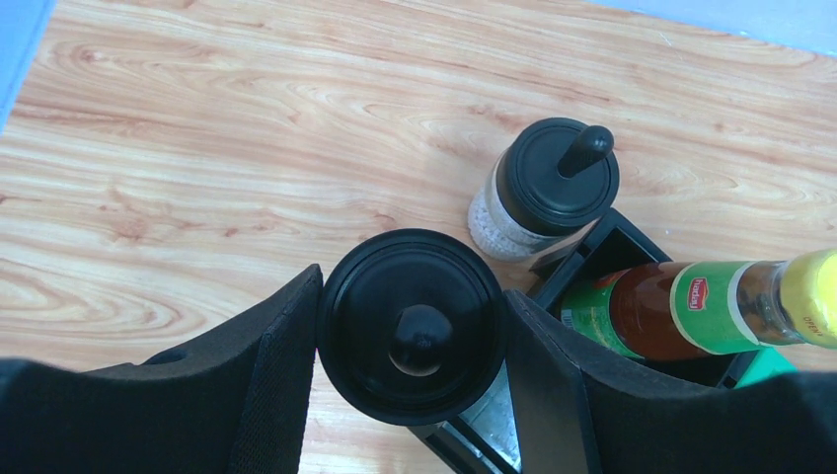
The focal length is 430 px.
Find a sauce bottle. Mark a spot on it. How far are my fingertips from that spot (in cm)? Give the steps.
Where the fingertips would meet: pixel (423, 294), depth ≈ 14.9 cm
Sauce bottle: pixel (666, 311), depth ≈ 19.6 cm
Ahead = object depth - fingertip depth = 19.6 - 14.9 = 4.7 cm
Right of the fingertips ≈ 11.2 cm
Down from the fingertips ≈ 1.4 cm
Straight-line distance = √(ahead² + right² + down²) = √(4.7² + 11.2² + 1.4²) = 12.2 cm
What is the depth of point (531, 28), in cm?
37.1
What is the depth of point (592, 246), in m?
0.250
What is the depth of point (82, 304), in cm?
28.9
